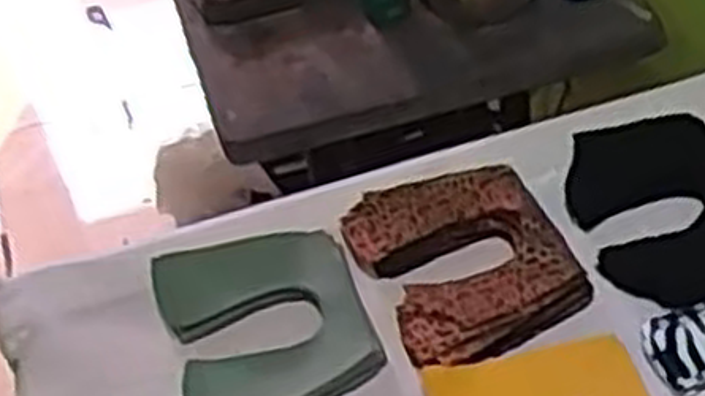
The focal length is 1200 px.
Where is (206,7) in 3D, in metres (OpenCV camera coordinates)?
(-0.133, -0.176, 1.140)

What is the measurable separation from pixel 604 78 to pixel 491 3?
0.12 meters

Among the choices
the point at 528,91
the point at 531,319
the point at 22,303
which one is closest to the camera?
the point at 531,319

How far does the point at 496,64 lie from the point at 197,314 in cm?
37.2

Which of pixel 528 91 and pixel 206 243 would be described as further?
pixel 528 91

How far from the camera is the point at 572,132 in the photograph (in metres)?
0.92

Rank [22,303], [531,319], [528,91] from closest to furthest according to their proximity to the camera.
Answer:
[531,319] < [22,303] < [528,91]

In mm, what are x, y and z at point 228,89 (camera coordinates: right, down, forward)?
(-106, -94, 1064)

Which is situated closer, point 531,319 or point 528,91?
point 531,319

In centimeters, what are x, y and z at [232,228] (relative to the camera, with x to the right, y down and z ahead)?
(-8.7, 2.3, 88.4)

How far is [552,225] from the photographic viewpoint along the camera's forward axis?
0.84 m

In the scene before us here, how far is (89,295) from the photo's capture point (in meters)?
0.88

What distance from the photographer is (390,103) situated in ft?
3.37

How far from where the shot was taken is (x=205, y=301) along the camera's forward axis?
847mm

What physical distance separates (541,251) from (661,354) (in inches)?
4.37

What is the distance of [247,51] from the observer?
1101mm

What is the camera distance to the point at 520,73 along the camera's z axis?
105.8 centimetres

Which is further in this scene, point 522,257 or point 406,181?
point 406,181

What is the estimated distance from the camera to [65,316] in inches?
34.52

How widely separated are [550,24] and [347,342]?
0.43m

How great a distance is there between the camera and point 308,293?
2.768ft

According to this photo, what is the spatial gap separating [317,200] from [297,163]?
0.14 m

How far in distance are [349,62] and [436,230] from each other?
27.5cm
